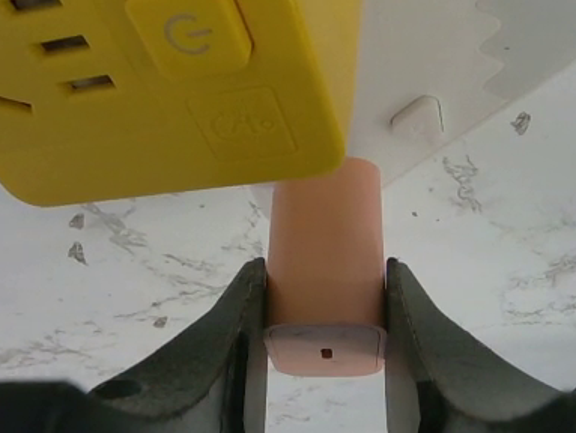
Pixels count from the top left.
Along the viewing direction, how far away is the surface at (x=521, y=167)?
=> 23cm
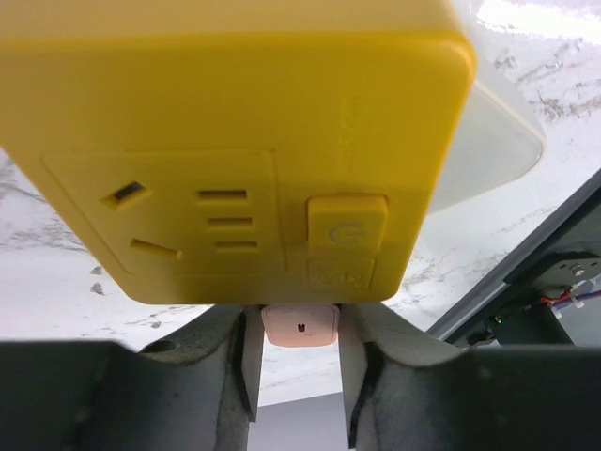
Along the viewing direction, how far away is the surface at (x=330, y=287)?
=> 8cm
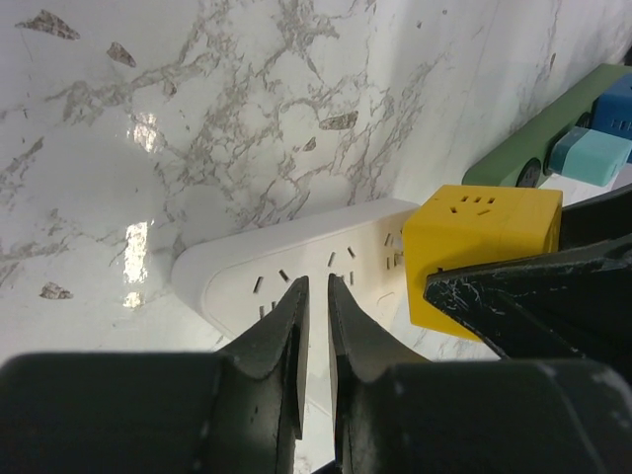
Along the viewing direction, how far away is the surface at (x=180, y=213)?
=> 17cm
